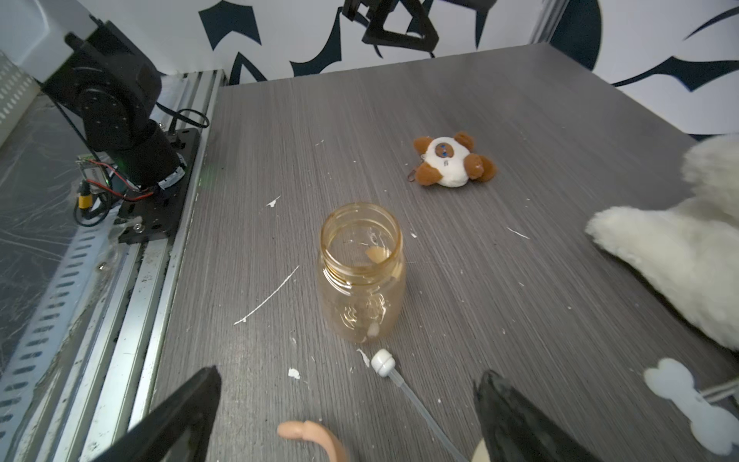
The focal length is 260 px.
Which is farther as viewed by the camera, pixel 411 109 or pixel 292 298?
pixel 411 109

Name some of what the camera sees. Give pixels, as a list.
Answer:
- cream collar (477,452)

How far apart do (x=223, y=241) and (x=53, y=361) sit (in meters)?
0.164

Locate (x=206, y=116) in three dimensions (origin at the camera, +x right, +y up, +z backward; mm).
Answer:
(-254, 186, -443)

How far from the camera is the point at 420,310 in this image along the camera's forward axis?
0.242 meters

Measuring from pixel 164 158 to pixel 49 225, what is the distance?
15.4cm

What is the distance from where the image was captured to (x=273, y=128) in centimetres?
42.0

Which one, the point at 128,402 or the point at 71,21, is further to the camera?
the point at 71,21

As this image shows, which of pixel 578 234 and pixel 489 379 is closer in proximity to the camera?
pixel 489 379

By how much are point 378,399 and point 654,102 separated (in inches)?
24.47

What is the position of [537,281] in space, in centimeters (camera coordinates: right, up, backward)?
(17.9, -4.4, -25.5)

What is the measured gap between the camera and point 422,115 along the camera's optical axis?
0.428 m

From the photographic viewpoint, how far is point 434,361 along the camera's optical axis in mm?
217

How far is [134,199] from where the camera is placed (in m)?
0.316

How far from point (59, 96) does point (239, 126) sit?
20.8cm

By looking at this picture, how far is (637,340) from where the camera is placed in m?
0.221

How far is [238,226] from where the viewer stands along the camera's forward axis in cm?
30.7

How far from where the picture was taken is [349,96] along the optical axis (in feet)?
1.542
